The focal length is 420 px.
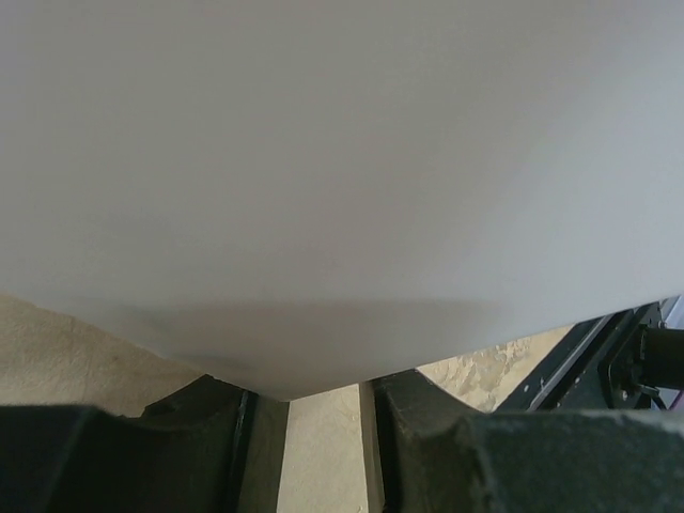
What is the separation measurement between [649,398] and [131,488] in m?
0.56

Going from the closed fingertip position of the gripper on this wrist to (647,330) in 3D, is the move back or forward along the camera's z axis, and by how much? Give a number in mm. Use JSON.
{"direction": "forward", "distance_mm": 306}

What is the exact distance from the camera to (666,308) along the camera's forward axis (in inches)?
22.00

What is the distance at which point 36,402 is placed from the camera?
118 millimetres

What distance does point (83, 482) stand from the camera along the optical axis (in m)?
0.04

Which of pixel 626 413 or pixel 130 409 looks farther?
pixel 130 409

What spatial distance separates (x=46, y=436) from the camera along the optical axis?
32 millimetres

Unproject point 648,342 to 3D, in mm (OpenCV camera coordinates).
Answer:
(322, 89, 443)

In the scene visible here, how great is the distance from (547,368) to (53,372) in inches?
12.88

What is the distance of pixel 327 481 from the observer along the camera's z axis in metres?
0.18

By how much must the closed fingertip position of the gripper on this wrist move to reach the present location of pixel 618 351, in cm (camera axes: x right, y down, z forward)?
(28.2, 6.8, 27.1)

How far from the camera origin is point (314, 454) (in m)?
0.18

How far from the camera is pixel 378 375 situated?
0.09 m

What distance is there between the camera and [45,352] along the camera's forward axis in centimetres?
12.0

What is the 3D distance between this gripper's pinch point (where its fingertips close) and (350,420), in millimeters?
68

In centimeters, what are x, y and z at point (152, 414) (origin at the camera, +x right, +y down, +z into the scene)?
(-3.4, 2.7, 7.1)

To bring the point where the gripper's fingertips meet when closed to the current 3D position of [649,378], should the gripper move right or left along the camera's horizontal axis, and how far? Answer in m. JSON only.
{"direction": "right", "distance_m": 0.327}

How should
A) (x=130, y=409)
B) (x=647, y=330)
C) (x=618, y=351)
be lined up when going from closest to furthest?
(x=130, y=409) < (x=618, y=351) < (x=647, y=330)

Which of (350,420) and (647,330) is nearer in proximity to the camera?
(350,420)

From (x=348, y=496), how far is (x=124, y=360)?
120 millimetres

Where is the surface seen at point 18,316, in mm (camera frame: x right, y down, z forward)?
(-93, 16, 116)

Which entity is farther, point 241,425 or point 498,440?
point 241,425

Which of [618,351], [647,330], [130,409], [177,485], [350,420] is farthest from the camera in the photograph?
[647,330]

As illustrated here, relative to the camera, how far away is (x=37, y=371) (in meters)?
0.12

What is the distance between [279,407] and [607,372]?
0.40m

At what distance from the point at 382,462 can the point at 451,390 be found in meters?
0.19
